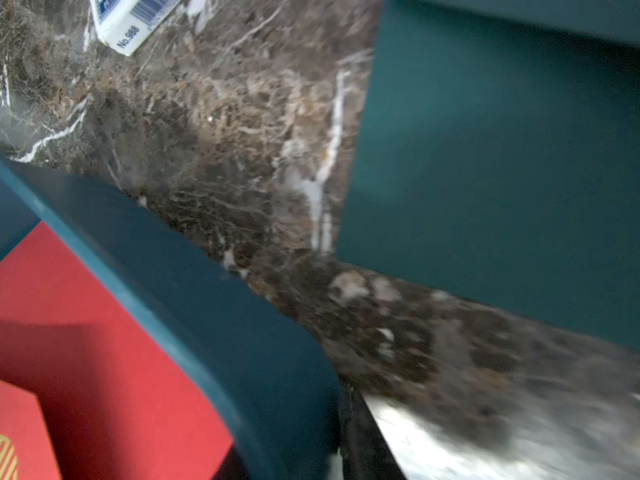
Out of the surface at 540,343 and the surface at 153,144, which one is the farther away?
A) the surface at 153,144
B) the surface at 540,343
Answer: A
How far does the camera sit from the surface at 540,234?
A) 8.9 centimetres
B) 4.3 centimetres
C) 2.1 centimetres
D) 1.0 centimetres
Answer: A
Can you tell how far the surface at 617,391 is from the camera?
A) 8.3 centimetres
B) 18.0 centimetres
C) 3.8 centimetres
Answer: A
